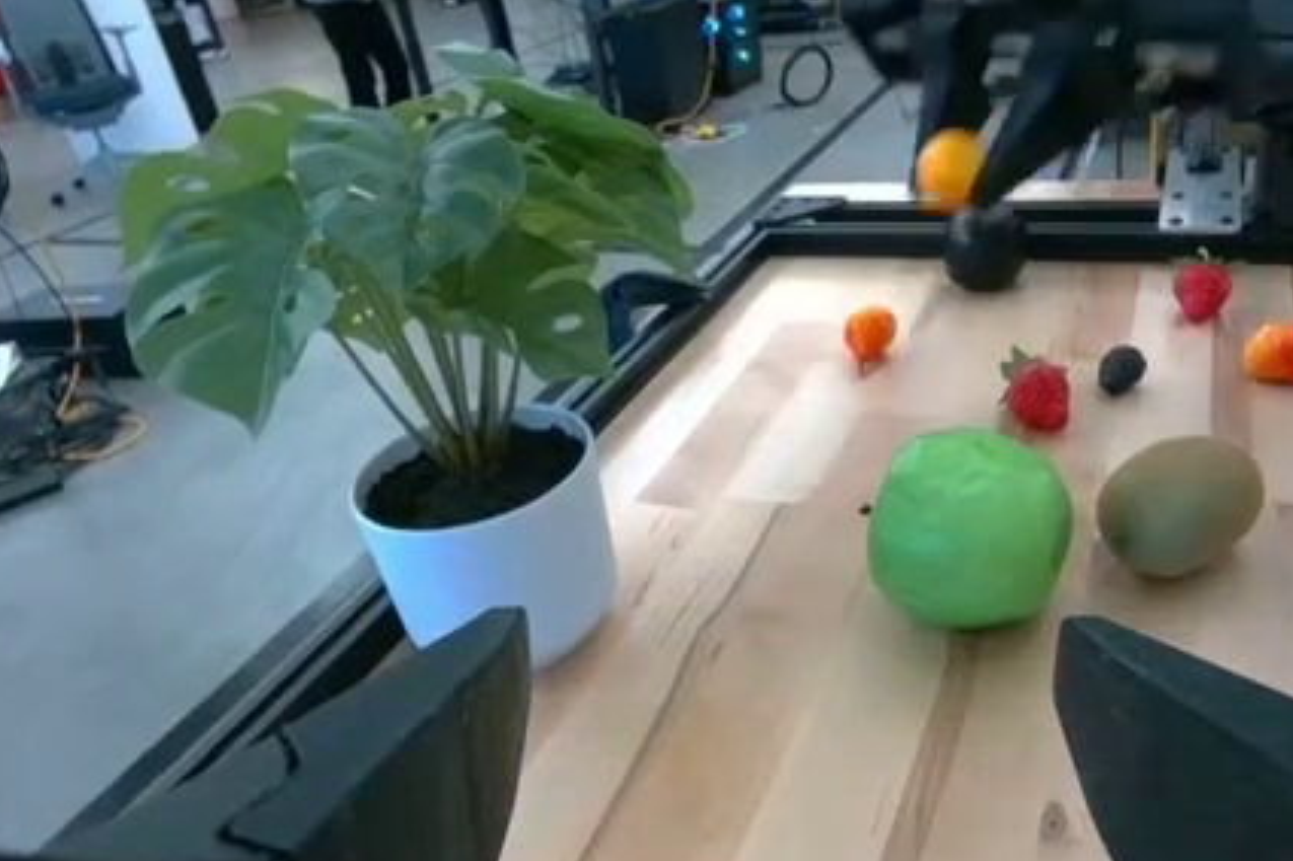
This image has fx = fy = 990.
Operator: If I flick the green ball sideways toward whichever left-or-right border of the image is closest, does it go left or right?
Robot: Right
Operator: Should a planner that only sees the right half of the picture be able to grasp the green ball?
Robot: Yes
